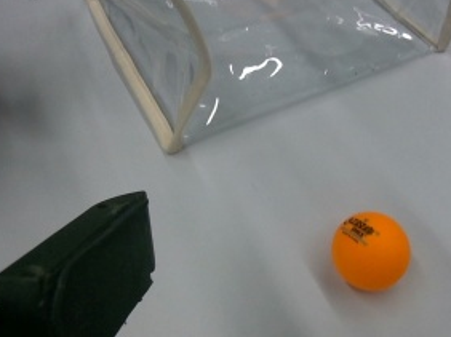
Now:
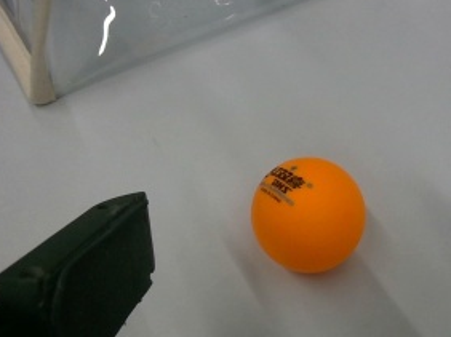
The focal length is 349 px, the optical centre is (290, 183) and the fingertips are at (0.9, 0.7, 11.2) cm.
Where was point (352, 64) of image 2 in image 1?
[396, 135]
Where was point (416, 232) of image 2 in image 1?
[444, 269]
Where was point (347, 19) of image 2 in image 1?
[393, 98]
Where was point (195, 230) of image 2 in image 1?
[286, 256]
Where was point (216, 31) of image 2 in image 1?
[294, 101]
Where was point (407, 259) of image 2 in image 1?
[436, 288]
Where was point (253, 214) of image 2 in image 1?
[334, 249]
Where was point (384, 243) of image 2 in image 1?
[422, 277]
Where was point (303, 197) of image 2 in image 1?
[373, 241]
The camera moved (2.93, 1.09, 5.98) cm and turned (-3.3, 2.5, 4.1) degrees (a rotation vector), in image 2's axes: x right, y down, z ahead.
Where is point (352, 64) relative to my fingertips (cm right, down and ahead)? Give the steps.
Match in image 1: (396, 135)
Lens distortion: small
Corrected for the turn = (396, 135) rotated by (3.3, -2.5, -4.1) degrees = (376, 108)
Shift in y = 108 − 64 = 44 px
Pixels from centre = 108 − 183 = -75 px
Depth = (focal length × move down − pixels from centre × move ahead) ÷ shift = (349 × 1.09 − (-75) × 5.98) ÷ 44 = (380.41 − (-448.5)) ÷ 44 = 828.91 ÷ 44 = 18.8 cm
Right of the camera = (x − centre x) × depth ÷ focal length = (352 − 290) × 18.8 ÷ 349 = 3.3 cm
Down from the camera = (y − centre y) × depth ÷ focal length = (64 − 183) × 18.8 ÷ 349 = -6.4 cm
From the fingertips = (right, down, depth) − fingertips = (3.3, -6.4, 18.8) − (0.9, 0.7, 11.2) = (2.4, -7.1, 7.6) cm
Between the fingers? no
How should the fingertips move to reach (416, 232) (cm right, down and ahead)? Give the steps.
Match in image 1: (444, 269)
Lens distortion: small, but the parallax is too slight for a reliable depth
Depth by eye ≈ 14.1 cm
Right of the camera = (x − centre x) × depth ÷ focal length = (416 − 290) × 14.1 ÷ 349 = 5.1 cm
Down from the camera = (y − centre y) × depth ÷ focal length = (232 − 183) × 14.1 ÷ 349 = 2.0 cm
From the fingertips = (right, down, depth) − fingertips = (5.1, 2.0, 14.1) − (0.9, 0.7, 11.2) = (4.2, 1.3, 2.9) cm
Between the fingers? no
